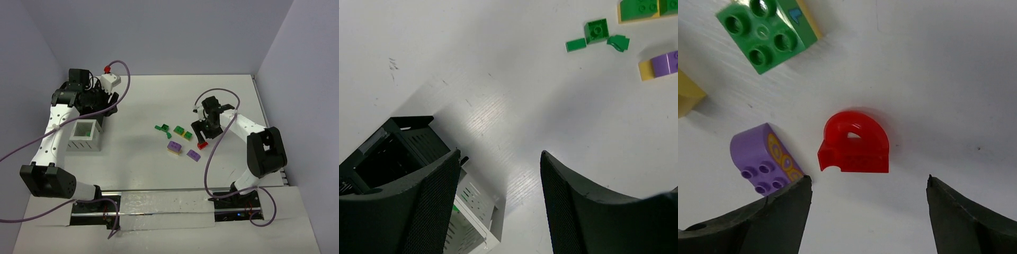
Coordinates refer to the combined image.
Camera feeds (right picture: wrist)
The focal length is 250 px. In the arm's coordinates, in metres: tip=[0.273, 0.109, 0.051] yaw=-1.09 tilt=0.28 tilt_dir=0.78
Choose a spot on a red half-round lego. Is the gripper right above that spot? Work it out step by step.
Red half-round lego: pixel (855, 143)
Going straight down, the gripper lands at: (872, 161)
Error right in the picture ≈ -0.012 m
Error up in the picture ≈ 0.006 m
Picture right, in the arm's axes = (cos(yaw), sin(yaw)) = (cos(-1.09), sin(-1.09)) = (0.462, -0.887)
Picture up, in the arm's axes = (-sin(yaw), cos(yaw)) = (0.887, 0.462)
Move = error right · picture right + error up · picture up = -0.012 · (0.462, -0.887) + 0.006 · (0.887, 0.462) = (0.000, 0.013) m
Target = tip + move = (0.273, 0.109) + (0.000, 0.013) = (0.273, 0.122) m
Distance to move = √(0.000² + 0.013²) = 0.013 m
Lined up (within 0.02 m)? 0.013 < 0.02, so yes
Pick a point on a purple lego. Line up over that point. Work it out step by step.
Purple lego: pixel (764, 160)
Going straight down, the gripper lands at: (872, 161)
Error right in the picture ≈ -0.077 m
Error up in the picture ≈ -0.005 m
Picture right, in the arm's axes = (cos(yaw), sin(yaw)) = (cos(-1.09), sin(-1.09)) = (0.462, -0.887)
Picture up, in the arm's axes = (-sin(yaw), cos(yaw)) = (0.887, 0.462)
Move = error right · picture right + error up · picture up = -0.077 · (0.462, -0.887) + (-0.005) · (0.887, 0.462) = (-0.040, 0.066) m
Target = tip + move = (0.273, 0.109) + (-0.040, 0.066) = (0.233, 0.175) m
Distance to move = √((-0.040)² + 0.066²) = 0.077 m
Lined up to begin with (within 0.02 m)? 0.077 ≥ 0.02, so no
